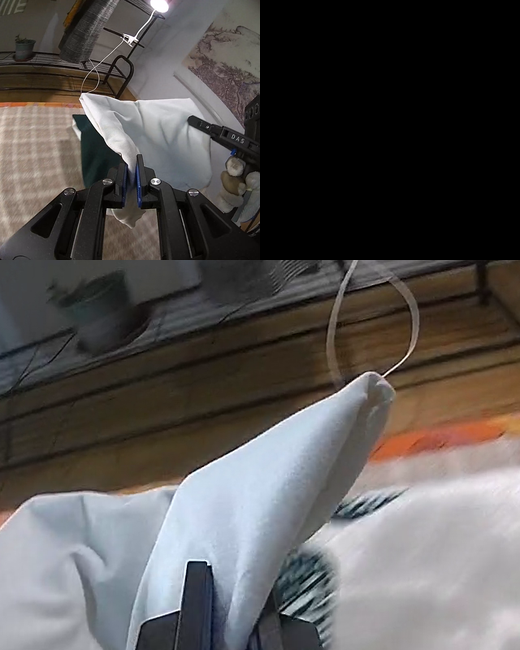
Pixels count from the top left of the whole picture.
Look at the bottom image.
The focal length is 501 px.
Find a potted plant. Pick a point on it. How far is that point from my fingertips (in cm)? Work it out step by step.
Where the fingertips would meet: at (220, 579), depth ≈ 12.9 cm
Potted plant: at (99, 303), depth ≈ 94.4 cm
Forward = object depth − fingertip depth = 94.4 − 12.9 = 81.5 cm
Right of the fingertips ≈ -23.1 cm
Down from the fingertips ≈ -30.8 cm
Straight-line distance = √(forward² + right² + down²) = √(81.5² + (-23.1)² + (-30.8)²) = 90.1 cm
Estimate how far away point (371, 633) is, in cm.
21.4
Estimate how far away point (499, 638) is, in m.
0.190
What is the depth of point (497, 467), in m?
0.340
